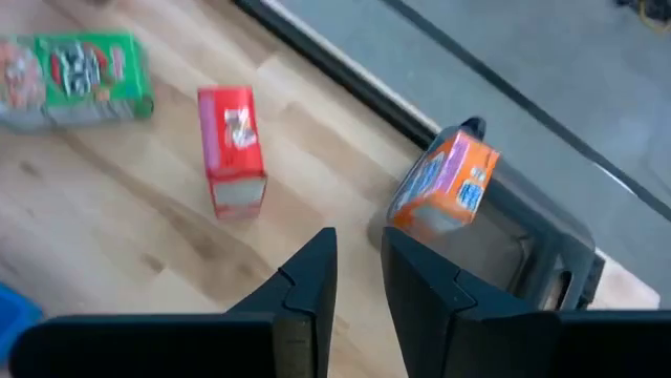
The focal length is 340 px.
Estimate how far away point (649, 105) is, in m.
1.859
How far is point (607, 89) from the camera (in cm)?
179.3
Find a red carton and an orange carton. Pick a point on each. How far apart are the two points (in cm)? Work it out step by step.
Red carton: at (232, 148), depth ≈ 23.4 cm
Orange carton: at (438, 195), depth ≈ 25.9 cm
Difference in the image plane ≈ 15.3 cm
Depth difference = 25.9 - 23.4 = 2.5 cm
Straight-line distance = √(difference in the image plane² + depth difference²) = √(15.3² + 2.5²) = 15.5 cm
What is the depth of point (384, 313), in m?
0.358
